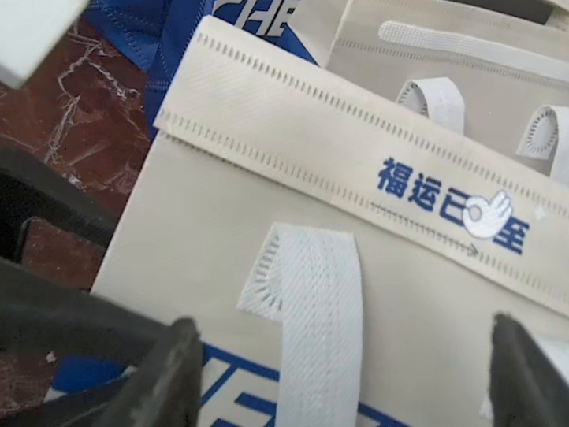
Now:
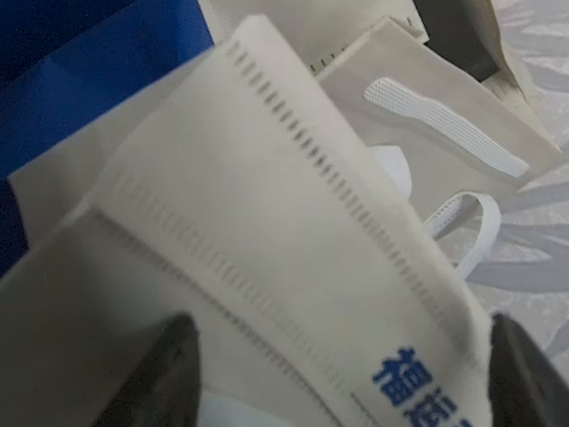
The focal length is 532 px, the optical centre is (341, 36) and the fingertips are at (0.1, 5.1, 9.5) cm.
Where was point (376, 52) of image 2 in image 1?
[365, 4]
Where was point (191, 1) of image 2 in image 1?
[295, 40]
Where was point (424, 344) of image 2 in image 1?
[403, 155]
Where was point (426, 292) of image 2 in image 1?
[396, 127]
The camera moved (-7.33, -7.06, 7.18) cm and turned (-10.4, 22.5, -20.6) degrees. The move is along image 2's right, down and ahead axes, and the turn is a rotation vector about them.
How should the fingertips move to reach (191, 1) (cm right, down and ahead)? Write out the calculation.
In image 1: (295, 40)
Lens distortion: small
Without the rotation = (295, 40) rotated by (10.4, -22.5, 20.6) degrees = (87, -122)
Disparity in y = -122 − 1 = -123 px
Pixels from centre = -122 − 36 = -158 px
Depth = (focal length × move down − pixels from centre × move ahead) / disparity = (532 × (-7.06) − (-158) × 7.18) / (-123) = (-3755.92 − (-1134.44)) / (-123) = -2621.48 / (-123) = 21.3 cm
Right of the camera = (x − centre x) × depth / focal length = (191 − 341) × 21.3 / 532 = -6.0 cm
Down from the camera = (y − centre y) × depth / focal length = (1 − 36) × 21.3 / 532 = -1.4 cm
From the fingertips = (right, down, depth) − fingertips = (-6.0, -1.4, 21.3) − (0.1, 5.1, 9.5) = (-6.1, -6.5, 11.8) cm
Between the fingers? no
